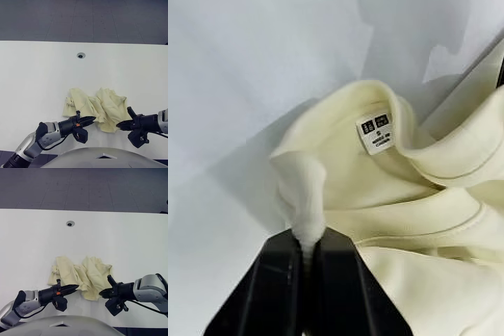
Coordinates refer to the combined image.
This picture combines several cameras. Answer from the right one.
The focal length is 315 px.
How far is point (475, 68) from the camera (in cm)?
17.3
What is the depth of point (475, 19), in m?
0.177
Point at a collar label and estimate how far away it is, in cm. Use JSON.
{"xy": [375, 132], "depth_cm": 13.4}
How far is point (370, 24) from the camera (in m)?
0.142
